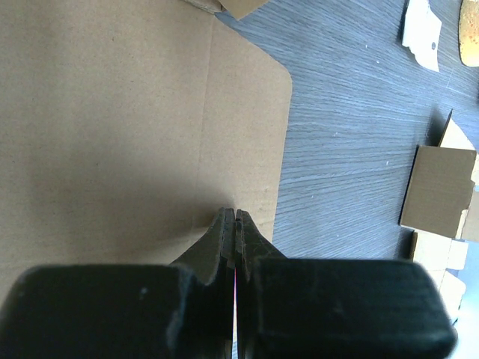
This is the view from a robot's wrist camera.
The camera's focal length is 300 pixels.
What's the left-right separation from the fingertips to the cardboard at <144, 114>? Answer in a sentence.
Centering the tool tip on the cardboard at <144, 114> calls for a sideways translation of 35 millimeters to the left.

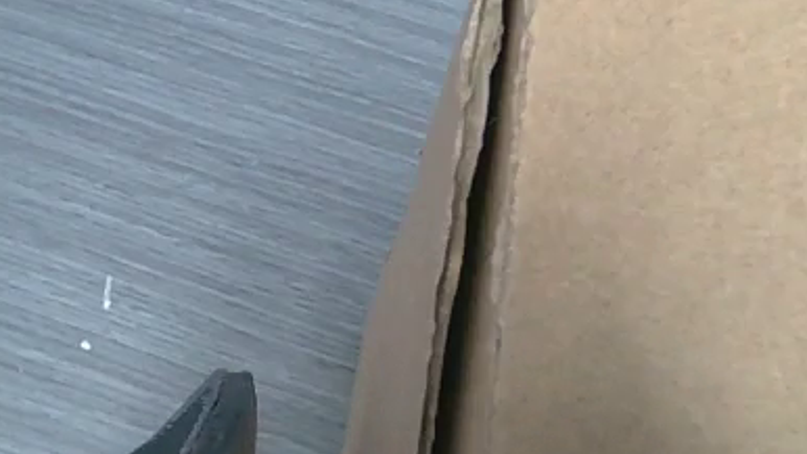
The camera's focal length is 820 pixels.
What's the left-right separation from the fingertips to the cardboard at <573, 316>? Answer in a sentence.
Centering the tool tip on the cardboard at <573, 316> calls for a sideways translation of 25 millimeters to the right.

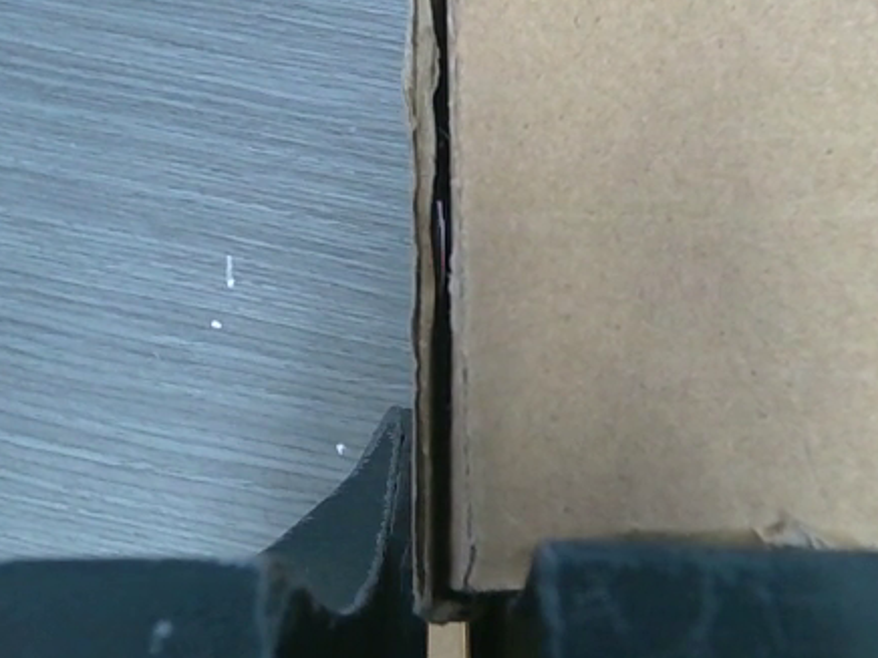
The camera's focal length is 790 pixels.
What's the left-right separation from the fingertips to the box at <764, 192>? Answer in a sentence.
Centering the tool tip on the box at <764, 192> calls for a sideways translation of 28 millimeters to the right.

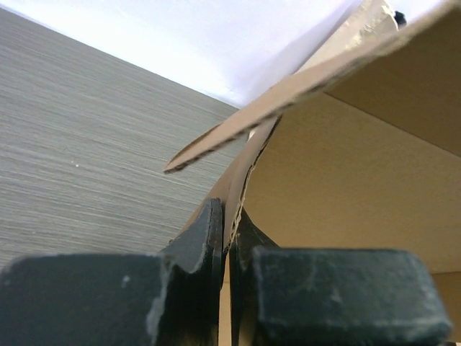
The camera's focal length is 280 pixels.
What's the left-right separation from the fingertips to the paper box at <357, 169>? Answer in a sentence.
Centering the tool tip on the paper box at <357, 169> calls for a sideways translation of 81 millimeters to the right.

